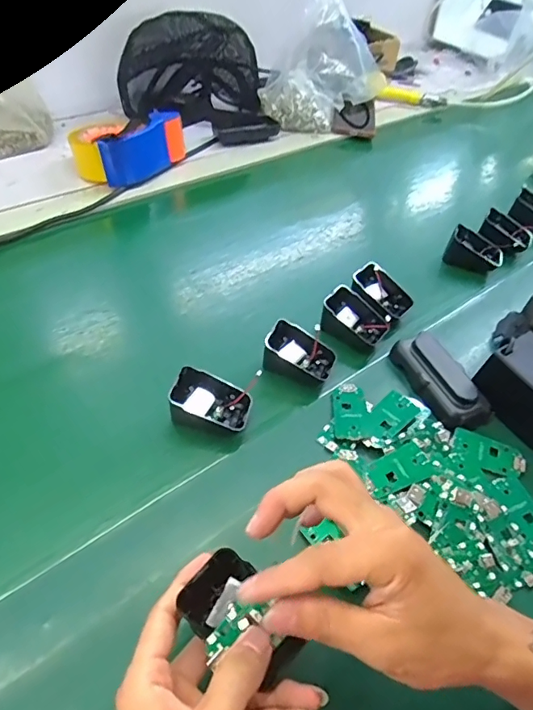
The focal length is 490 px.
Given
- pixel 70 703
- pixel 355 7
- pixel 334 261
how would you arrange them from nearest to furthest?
1. pixel 70 703
2. pixel 334 261
3. pixel 355 7

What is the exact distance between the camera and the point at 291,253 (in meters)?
0.628

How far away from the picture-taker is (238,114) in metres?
0.897

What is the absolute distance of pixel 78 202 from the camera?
0.658 meters

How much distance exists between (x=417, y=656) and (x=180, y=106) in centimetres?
87.8

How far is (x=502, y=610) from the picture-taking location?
0.879 ft

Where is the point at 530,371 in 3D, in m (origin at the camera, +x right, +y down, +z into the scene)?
(0.232, 0.015, 0.433)

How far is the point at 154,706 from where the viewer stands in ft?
0.761

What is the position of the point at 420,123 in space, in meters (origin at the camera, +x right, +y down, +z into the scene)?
(0.311, -0.467, 1.008)

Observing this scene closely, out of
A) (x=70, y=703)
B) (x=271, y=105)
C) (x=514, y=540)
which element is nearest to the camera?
(x=70, y=703)

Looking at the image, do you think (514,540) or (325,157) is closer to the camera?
(514,540)

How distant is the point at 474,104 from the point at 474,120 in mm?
33

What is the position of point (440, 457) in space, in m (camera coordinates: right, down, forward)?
(0.149, 0.088, 0.420)

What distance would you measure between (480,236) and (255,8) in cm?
112.2

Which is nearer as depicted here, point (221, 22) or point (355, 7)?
point (221, 22)

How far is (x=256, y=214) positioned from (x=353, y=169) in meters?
0.194

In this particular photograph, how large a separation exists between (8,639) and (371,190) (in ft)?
2.706

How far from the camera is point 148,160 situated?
2.314ft

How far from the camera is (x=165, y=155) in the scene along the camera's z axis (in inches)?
28.15

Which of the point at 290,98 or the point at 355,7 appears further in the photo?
the point at 355,7

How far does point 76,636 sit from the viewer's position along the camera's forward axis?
1.008 feet

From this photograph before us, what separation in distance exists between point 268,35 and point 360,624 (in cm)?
155.8

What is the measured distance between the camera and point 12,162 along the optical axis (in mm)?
712
